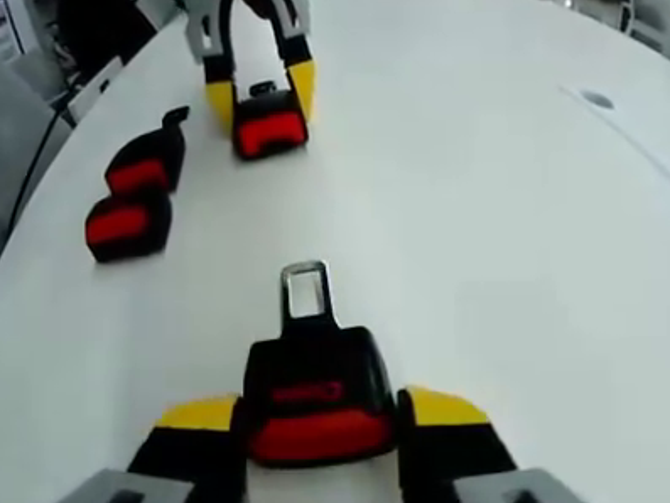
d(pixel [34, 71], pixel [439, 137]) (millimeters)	2212
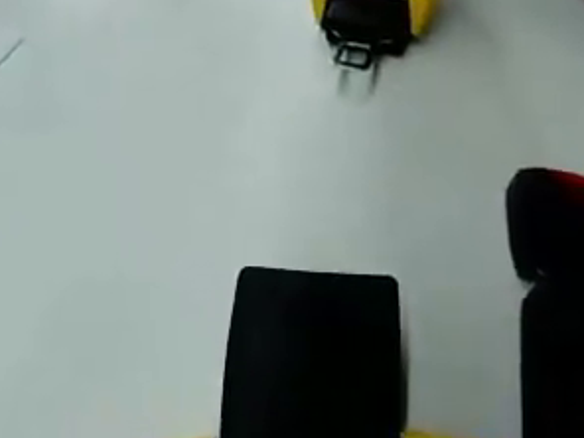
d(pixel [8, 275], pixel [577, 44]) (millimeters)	362
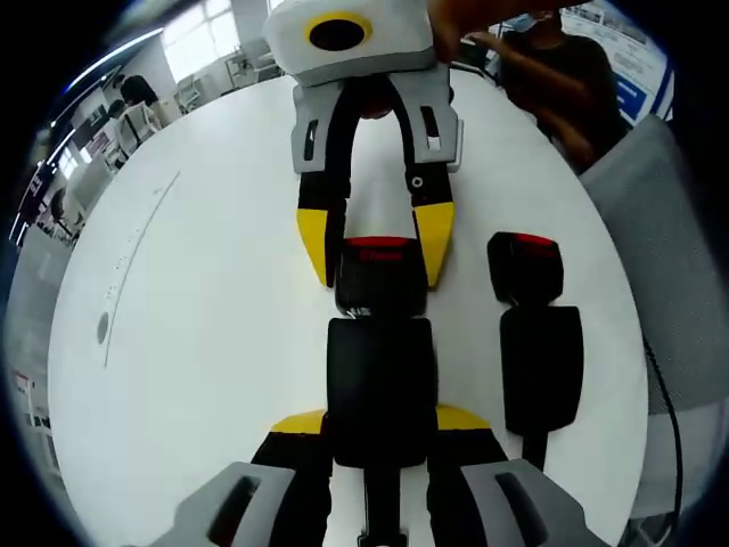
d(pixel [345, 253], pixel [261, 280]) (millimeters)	71
